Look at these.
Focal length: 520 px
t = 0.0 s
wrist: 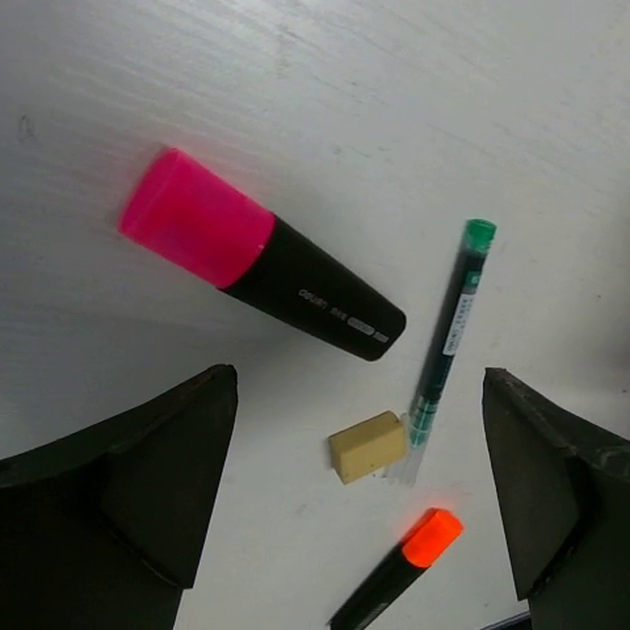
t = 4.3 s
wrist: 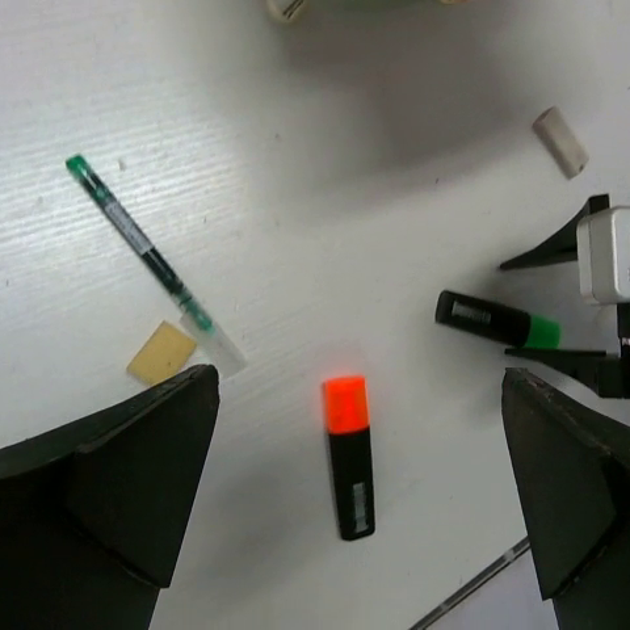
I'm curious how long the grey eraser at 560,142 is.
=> It measures roughly 56 mm.
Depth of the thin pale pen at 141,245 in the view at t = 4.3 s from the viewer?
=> 277 mm or so.
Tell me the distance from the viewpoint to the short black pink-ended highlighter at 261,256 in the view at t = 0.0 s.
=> I'd say 146 mm.
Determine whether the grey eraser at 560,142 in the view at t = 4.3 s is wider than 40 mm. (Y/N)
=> N
